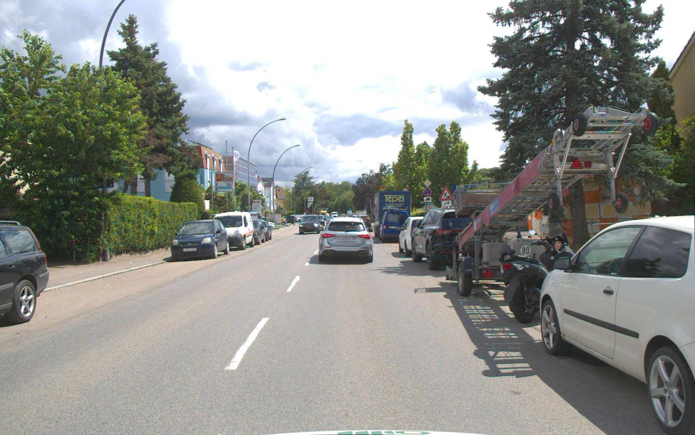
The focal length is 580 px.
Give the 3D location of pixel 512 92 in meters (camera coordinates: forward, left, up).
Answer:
(20.06, -5.46, 3.96)

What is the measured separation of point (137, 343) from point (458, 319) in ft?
14.7

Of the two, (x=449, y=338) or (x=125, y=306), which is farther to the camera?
(x=125, y=306)

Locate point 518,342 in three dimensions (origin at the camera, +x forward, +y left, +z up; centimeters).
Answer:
(716, -202, -150)

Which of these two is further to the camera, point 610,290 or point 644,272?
point 610,290

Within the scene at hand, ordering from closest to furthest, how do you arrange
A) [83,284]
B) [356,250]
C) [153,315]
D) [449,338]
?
1. [449,338]
2. [153,315]
3. [83,284]
4. [356,250]

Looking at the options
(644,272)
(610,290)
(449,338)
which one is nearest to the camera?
(644,272)

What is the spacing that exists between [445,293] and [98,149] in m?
13.5

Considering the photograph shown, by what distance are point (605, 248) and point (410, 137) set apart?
55023 millimetres

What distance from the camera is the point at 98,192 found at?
20.1 metres

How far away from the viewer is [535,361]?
621 cm

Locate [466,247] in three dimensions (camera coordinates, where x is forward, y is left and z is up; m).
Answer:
(13.69, -2.66, -0.75)

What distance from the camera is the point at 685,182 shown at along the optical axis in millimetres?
20945

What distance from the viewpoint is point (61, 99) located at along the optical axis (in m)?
18.5

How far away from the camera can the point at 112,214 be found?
2093 centimetres

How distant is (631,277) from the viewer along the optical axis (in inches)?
192

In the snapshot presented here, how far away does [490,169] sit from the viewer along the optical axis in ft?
68.2

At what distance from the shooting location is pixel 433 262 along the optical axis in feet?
54.8

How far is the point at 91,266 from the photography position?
1897 cm

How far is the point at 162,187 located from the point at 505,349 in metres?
77.0

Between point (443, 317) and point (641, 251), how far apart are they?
14.3 feet

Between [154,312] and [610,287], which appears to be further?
[154,312]

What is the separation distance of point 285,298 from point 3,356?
5.00 m
